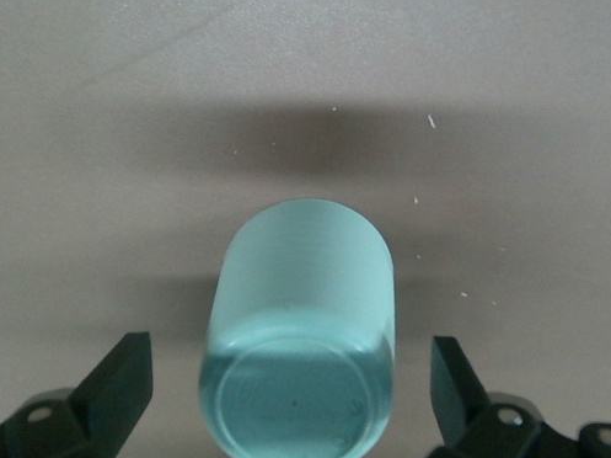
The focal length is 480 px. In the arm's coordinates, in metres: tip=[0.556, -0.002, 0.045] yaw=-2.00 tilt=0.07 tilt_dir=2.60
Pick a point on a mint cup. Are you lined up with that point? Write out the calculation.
Mint cup: at (295, 378)
Going straight down, the gripper lands at: (296, 347)
Error right in the picture ≈ 0.002 m
Error up in the picture ≈ 0.012 m, after correcting for the viewing angle (in raw pixels, the point is below the landing spot)
Picture right, in the arm's axes = (cos(yaw), sin(yaw)) = (cos(-2.00), sin(-2.00)) = (-0.416, -0.909)
Picture up, in the arm's axes = (-sin(yaw), cos(yaw)) = (0.909, -0.416)
Move = error right · picture right + error up · picture up = 0.002 · (-0.416, -0.909) + 0.012 · (0.909, -0.416) = (0.010, -0.007) m
Goal = tip + move = (0.556, -0.002) + (0.010, -0.007) = (0.566, -0.009) m
Distance to move = √(0.010² + (-0.007)²) = 0.012 m
Lined up (within 0.02 m)? 0.012 < 0.02, so yes
